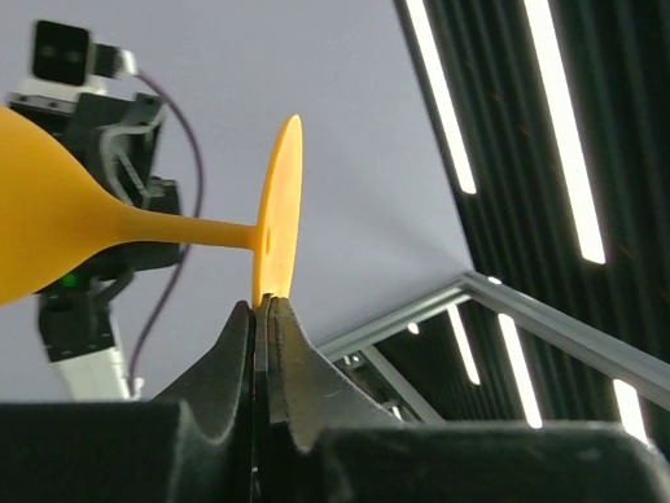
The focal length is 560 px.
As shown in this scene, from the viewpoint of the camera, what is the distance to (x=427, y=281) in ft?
3.069

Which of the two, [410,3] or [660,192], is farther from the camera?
[410,3]

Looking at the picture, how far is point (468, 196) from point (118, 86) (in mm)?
2748

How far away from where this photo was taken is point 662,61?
6.169 feet

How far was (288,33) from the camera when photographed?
2.543 feet

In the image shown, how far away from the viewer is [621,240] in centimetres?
238.1

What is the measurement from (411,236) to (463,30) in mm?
2064

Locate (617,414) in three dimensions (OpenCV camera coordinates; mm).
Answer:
(1376, 798, 2955)

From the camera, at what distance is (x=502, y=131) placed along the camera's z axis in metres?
2.733

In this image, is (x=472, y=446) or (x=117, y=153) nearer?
(x=472, y=446)

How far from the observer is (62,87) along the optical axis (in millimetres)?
372

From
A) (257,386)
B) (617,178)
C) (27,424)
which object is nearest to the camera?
(27,424)

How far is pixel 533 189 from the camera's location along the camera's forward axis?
2.737m

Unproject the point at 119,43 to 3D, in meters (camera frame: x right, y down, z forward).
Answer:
(-0.286, -0.278, 0.708)

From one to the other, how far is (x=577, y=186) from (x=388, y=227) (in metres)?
1.750

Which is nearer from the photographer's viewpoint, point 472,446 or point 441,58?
point 472,446

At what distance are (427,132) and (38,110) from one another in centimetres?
63.1

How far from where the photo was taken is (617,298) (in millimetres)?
2521

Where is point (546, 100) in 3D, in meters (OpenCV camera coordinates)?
(0.846, -0.614, 2.366)

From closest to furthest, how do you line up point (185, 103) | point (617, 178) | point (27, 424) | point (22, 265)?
point (27, 424) → point (22, 265) → point (185, 103) → point (617, 178)

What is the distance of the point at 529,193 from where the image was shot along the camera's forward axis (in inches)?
108.74

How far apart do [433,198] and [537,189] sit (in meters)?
1.975

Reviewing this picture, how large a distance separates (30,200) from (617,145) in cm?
229.3
